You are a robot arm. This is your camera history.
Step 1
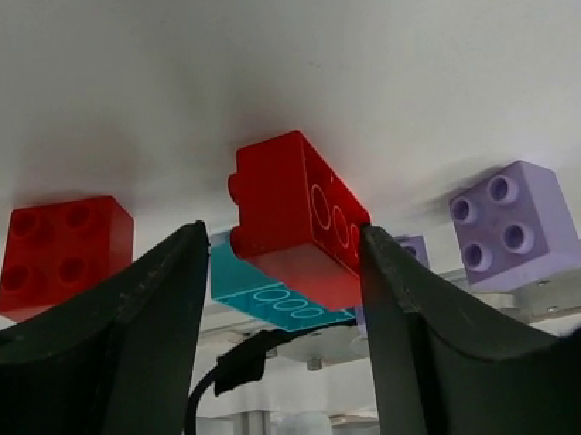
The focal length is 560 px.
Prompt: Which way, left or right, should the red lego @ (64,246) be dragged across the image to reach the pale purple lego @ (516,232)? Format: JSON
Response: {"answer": "right"}

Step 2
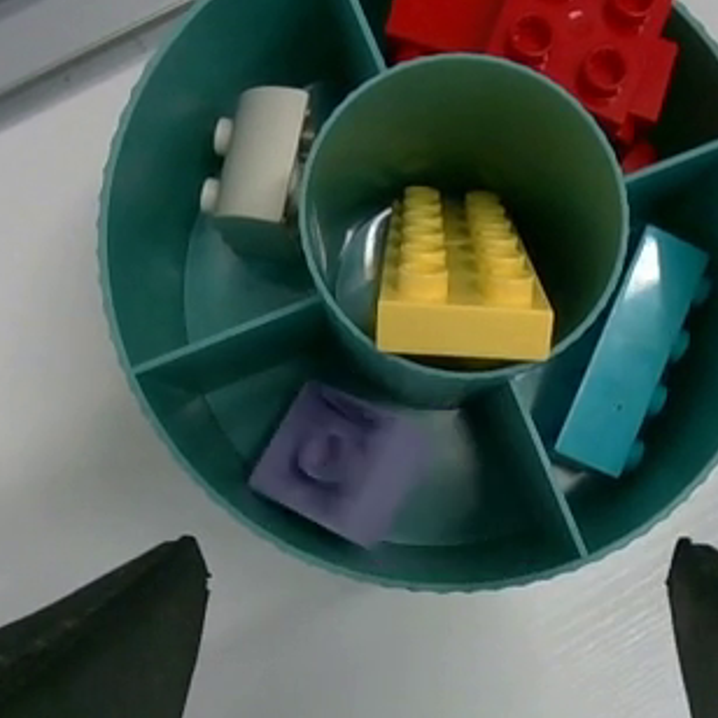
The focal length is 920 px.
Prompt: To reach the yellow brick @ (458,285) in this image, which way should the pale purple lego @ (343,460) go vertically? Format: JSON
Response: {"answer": "up"}

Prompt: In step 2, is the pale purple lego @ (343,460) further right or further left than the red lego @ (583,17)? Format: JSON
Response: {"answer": "left"}

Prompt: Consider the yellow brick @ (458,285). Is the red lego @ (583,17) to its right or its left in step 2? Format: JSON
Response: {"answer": "right"}

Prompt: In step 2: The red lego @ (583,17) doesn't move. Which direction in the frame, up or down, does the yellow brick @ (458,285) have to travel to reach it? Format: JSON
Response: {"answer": "up"}

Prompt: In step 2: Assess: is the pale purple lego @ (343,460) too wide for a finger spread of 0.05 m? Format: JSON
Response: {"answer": false}

